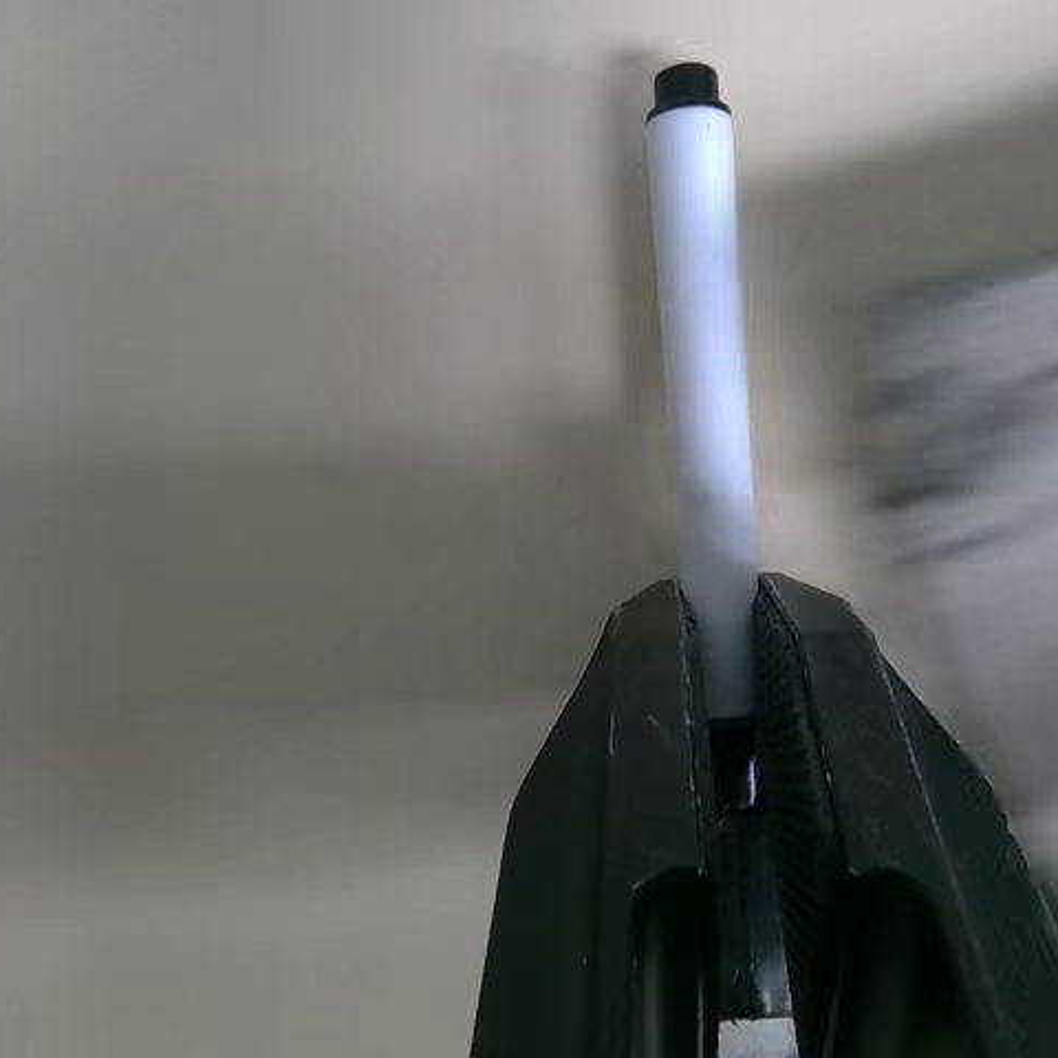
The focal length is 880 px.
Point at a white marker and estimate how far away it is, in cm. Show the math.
Location: (688, 126)
Opposite edges: (686, 64), (724, 718)
Apparent span = √((724 - 686)² + (718 - 64)²) = 655 px
Physical span ≈ 6.7 cm
Depth = focal length × physical span / apparent span = 880 × 6.7 / 655 = 9.0 cm
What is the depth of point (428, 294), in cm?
10.2
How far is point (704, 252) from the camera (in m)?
0.088
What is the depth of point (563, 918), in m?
0.059
